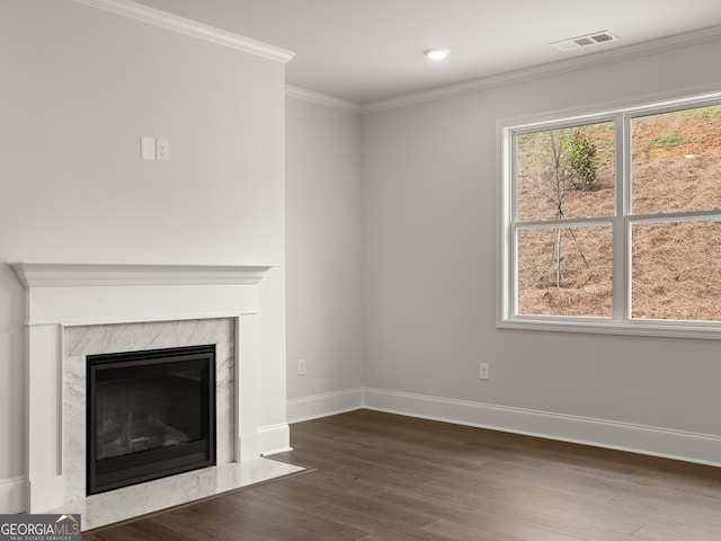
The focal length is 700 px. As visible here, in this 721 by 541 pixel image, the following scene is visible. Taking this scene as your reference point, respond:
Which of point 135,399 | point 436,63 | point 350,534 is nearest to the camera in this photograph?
point 350,534

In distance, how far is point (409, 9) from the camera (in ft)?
12.6

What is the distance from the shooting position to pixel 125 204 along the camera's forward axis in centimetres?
374

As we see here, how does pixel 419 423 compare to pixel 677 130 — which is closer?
pixel 677 130

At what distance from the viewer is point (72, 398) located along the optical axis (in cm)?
347

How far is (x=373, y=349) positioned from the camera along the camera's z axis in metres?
5.93

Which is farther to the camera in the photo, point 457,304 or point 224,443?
point 457,304

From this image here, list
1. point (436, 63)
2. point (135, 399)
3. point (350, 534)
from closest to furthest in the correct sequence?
point (350, 534) < point (135, 399) < point (436, 63)

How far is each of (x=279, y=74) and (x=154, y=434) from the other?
236 centimetres

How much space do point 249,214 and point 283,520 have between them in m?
1.90

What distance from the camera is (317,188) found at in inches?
221

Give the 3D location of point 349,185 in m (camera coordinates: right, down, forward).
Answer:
(-0.09, -0.72, 5.89)

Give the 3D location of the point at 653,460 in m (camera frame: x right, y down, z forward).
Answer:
(1.78, 1.15, 4.24)

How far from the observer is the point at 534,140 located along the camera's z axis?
5062 millimetres

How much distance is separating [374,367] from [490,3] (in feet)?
10.4

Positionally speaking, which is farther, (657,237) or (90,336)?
(657,237)

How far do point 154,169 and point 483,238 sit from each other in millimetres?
2476

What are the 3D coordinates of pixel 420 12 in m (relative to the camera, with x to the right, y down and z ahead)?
(0.33, -1.43, 3.88)

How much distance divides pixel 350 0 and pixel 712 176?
2.45 metres

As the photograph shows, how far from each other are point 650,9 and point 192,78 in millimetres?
2582

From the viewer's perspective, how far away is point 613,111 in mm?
4586

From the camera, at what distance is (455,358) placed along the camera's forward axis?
5.39m

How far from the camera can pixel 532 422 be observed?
493cm
